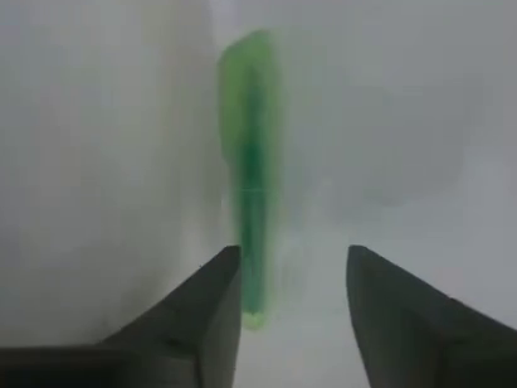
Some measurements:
Seen from the camera, the green marker lies at a depth of 0.12 metres.
To point straight at the green marker, the robot's hand shifts in its camera picture up.
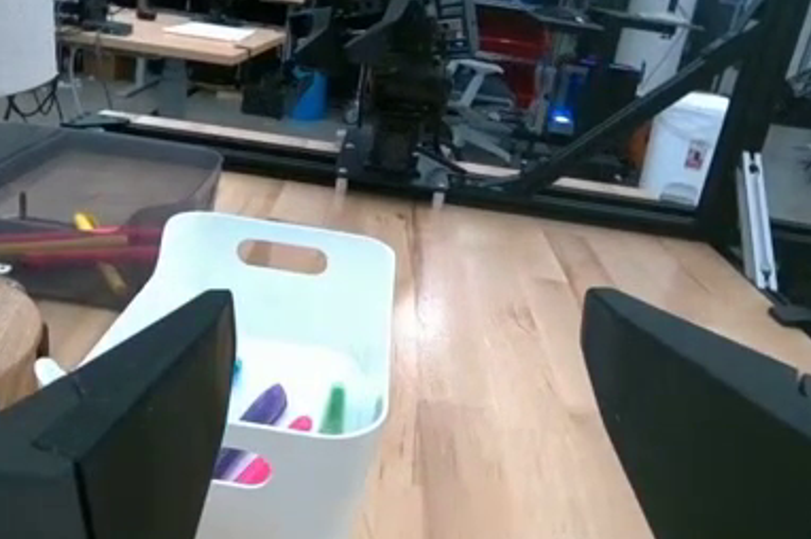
Seen from the camera, the white tray at (306, 274) lies at a depth of 0.45 metres.
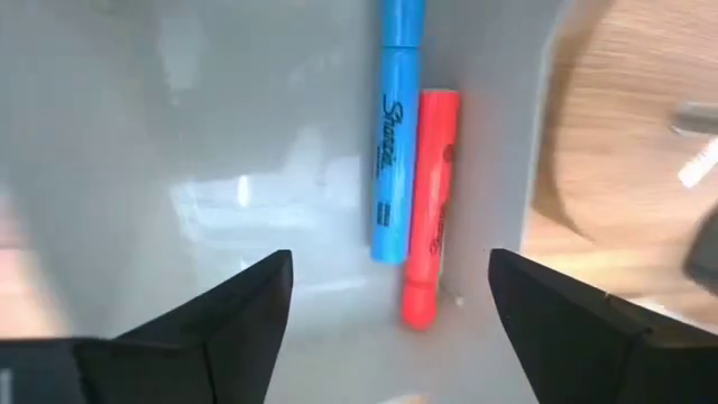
Seen from the camera, the red marker at (432, 196) lies at a depth of 0.16 metres.
